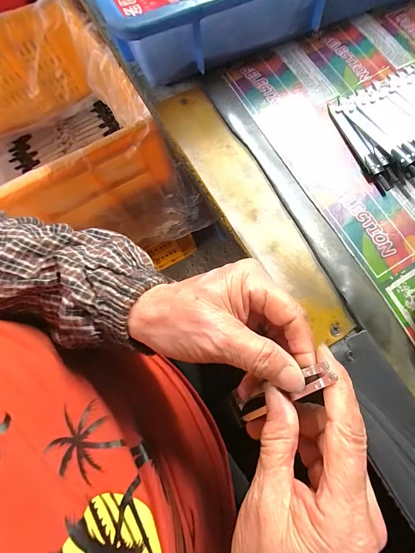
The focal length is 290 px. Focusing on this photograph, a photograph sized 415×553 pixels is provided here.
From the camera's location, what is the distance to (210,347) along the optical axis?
0.170 metres

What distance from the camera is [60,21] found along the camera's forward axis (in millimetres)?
510

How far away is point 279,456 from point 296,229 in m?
0.166

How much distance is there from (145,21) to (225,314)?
237mm

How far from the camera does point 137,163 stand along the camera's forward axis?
521 mm

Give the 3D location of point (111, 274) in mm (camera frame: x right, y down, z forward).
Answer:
(-61, -4, 208)

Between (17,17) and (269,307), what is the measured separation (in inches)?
28.30

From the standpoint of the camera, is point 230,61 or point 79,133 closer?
point 230,61

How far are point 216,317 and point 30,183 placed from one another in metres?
0.390

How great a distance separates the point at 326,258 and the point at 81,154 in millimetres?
379

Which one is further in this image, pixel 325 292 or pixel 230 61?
pixel 230 61

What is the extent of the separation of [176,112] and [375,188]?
0.219 m

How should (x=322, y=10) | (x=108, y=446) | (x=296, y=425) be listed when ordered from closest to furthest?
(x=296, y=425)
(x=108, y=446)
(x=322, y=10)

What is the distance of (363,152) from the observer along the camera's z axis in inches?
9.66

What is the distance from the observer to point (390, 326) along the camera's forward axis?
0.716ft

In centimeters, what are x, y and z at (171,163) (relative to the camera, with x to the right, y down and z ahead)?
(-6.2, -21.6, 52.7)

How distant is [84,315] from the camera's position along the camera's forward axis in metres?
0.207

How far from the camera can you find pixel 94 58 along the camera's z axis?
49.3 cm

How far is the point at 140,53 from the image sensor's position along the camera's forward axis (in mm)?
251

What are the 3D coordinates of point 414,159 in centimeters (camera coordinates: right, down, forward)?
(19.5, -11.0, 22.6)

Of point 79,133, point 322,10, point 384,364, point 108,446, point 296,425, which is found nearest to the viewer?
point 296,425

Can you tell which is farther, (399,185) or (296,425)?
(399,185)

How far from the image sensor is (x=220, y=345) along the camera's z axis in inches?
6.64
